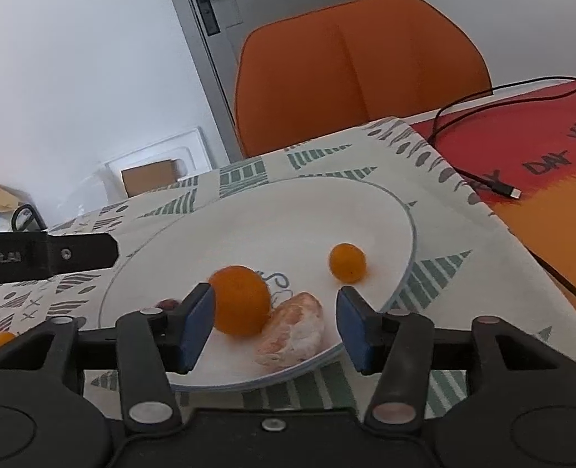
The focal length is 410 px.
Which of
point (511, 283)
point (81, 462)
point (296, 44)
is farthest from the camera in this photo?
point (296, 44)

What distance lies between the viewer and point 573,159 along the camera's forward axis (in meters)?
0.308

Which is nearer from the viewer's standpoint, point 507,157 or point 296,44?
point 507,157

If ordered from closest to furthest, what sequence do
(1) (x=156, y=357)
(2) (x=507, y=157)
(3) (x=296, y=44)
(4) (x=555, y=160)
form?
(1) (x=156, y=357) → (4) (x=555, y=160) → (2) (x=507, y=157) → (3) (x=296, y=44)

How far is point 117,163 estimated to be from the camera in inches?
67.27

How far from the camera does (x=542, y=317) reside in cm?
18.3

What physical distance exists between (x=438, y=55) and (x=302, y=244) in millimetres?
563

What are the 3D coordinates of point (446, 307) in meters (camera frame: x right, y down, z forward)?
(0.089, 0.043, 0.221)

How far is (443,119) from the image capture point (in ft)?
1.547

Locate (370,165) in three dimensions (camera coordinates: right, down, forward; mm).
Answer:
(82, -67, 403)

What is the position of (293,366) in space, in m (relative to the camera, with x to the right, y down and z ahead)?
(0.003, 0.062, 0.188)

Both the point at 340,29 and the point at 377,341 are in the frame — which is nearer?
the point at 377,341

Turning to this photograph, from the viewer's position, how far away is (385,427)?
0.186 feet

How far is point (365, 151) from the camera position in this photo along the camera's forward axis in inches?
17.35

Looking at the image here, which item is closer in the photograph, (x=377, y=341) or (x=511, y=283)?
(x=377, y=341)

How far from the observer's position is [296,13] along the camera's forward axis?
1.490 metres

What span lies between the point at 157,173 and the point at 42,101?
637 mm

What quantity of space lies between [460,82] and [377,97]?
0.163 metres

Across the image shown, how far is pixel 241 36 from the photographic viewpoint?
1516mm

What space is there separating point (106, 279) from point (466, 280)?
0.304 metres

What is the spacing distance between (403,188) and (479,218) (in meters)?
0.095

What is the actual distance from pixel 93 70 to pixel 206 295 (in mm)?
1749

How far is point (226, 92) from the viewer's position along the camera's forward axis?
1.619 metres
